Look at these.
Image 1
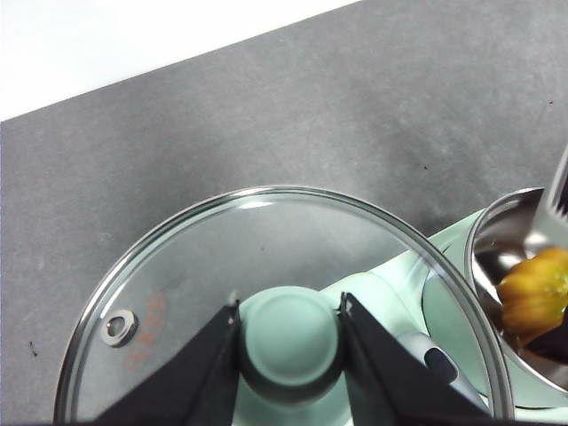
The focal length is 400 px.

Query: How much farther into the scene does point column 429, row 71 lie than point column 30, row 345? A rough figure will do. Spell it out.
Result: eight inches
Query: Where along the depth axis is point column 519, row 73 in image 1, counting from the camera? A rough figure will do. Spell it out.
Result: twenty-three inches
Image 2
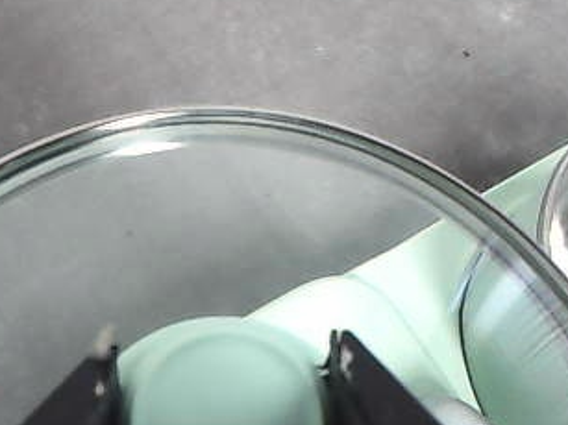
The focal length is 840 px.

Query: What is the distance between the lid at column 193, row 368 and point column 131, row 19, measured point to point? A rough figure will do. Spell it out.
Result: sixteen inches
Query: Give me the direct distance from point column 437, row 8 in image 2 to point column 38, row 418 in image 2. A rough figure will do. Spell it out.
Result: eighteen inches
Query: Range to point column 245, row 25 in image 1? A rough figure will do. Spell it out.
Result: twenty-two inches
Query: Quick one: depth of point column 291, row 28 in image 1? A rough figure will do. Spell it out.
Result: twenty-three inches
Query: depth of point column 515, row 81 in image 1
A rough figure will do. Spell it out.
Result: twenty-two inches
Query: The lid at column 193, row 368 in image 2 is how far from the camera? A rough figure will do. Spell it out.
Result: four inches
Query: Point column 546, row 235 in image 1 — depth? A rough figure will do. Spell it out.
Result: twelve inches
